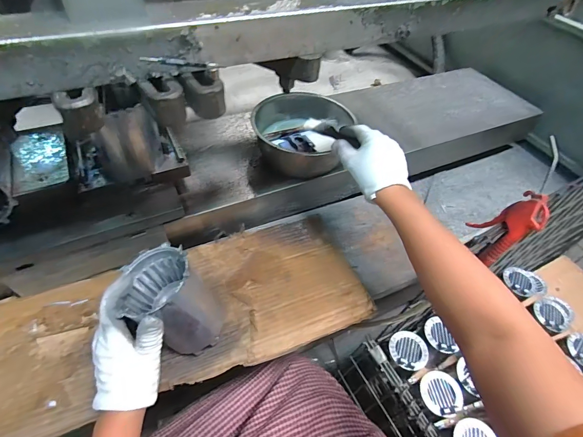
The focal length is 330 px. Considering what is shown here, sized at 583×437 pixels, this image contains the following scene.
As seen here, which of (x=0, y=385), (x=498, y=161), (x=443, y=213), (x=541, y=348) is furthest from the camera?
(x=498, y=161)

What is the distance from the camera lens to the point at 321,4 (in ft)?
1.047

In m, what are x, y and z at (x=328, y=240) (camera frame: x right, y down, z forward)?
(0.065, 0.039, 0.590)

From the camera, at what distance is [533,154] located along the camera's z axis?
2.856 ft

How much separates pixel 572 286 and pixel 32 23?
1.485 meters

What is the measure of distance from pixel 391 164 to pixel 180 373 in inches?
15.56

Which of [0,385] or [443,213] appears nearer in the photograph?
[0,385]

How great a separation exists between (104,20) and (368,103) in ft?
2.051

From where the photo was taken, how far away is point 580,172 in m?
0.786

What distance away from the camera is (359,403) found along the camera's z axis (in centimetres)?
85.8

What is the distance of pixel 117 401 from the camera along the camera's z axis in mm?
365

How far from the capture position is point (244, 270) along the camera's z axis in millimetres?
533

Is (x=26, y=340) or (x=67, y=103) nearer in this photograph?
(x=67, y=103)

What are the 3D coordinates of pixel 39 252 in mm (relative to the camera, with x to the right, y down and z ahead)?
(-328, 44, 433)

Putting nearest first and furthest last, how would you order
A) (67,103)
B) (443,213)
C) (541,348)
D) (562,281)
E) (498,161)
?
(67,103), (541,348), (443,213), (498,161), (562,281)

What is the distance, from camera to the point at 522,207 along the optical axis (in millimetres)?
485

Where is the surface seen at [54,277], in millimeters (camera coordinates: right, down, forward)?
(-340, 84, 477)

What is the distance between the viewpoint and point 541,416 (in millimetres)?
262

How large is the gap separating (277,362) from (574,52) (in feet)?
3.052

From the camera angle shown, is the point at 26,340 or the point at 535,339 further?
the point at 26,340

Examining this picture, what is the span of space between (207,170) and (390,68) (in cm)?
88.3

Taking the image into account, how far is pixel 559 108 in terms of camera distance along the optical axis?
817 millimetres

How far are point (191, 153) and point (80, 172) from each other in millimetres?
196
